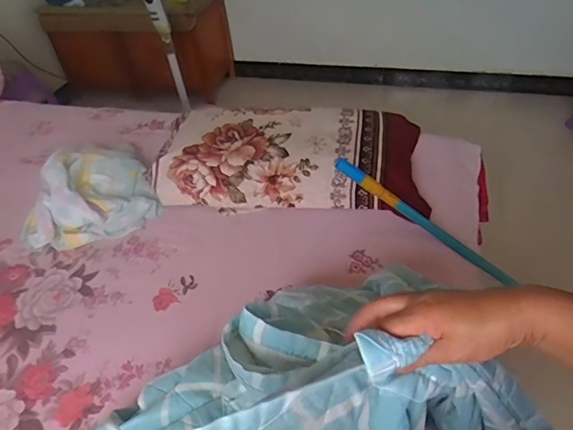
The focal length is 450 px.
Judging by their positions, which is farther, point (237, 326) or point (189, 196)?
point (189, 196)

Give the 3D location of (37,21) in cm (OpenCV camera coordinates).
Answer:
(-122.3, -95.0, 224.7)

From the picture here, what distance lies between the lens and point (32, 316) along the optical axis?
92.7 cm

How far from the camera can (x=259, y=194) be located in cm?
108.8

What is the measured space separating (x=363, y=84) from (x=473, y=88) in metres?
0.601

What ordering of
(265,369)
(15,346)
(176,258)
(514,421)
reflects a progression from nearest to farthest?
(514,421) → (265,369) → (15,346) → (176,258)

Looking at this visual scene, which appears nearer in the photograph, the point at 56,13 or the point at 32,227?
the point at 32,227

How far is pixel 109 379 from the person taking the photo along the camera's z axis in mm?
815

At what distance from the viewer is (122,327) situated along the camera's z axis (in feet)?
2.915

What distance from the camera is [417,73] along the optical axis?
7.632 feet

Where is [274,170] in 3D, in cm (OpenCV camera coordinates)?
(-2.8, -10.6, 108.1)

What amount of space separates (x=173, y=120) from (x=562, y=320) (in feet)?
3.975

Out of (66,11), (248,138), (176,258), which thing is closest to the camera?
(176,258)

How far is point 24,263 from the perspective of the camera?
1.032m

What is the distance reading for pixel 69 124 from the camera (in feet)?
4.702

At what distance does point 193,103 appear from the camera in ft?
7.283

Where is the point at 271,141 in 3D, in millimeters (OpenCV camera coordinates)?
(-36, -180, 1116)

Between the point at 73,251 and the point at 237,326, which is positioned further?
the point at 73,251

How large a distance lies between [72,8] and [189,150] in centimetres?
145.0

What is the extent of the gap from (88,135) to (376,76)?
158.7 cm

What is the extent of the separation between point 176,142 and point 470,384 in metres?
0.943

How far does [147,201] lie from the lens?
1.082 meters

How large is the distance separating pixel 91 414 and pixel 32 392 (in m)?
0.130
